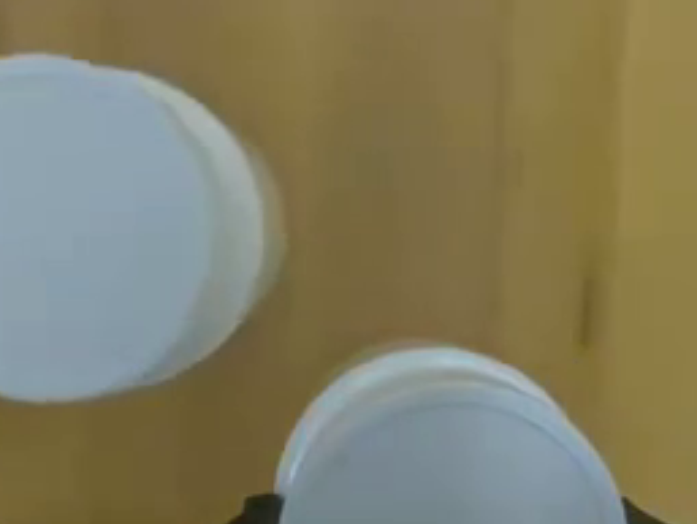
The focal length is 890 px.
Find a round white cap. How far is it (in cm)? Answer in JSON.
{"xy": [44, 194], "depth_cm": 8.9}
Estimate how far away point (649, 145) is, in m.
0.158
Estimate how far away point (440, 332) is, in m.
0.164
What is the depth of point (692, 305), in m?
0.162
